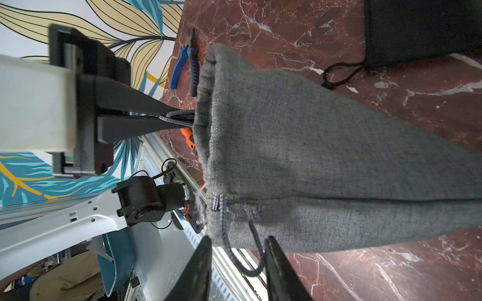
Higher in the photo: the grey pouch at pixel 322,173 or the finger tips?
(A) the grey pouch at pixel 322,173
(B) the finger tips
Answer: (A) the grey pouch at pixel 322,173
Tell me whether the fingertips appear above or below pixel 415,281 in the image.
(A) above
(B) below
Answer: (A) above
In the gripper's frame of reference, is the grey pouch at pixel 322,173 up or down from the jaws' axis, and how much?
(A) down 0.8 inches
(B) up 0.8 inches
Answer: (B) up 0.8 inches
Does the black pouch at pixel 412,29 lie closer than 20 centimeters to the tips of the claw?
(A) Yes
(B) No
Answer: (B) No
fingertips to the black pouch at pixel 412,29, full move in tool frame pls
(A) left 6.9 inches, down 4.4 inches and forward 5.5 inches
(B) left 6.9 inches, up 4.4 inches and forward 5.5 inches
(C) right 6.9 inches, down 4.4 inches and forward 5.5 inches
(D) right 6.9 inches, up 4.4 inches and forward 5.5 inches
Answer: (D) right 6.9 inches, up 4.4 inches and forward 5.5 inches
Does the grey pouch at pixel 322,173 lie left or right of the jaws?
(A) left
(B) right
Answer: (B) right
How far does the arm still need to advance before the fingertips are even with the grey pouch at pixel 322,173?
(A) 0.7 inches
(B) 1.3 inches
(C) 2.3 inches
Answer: (B) 1.3 inches
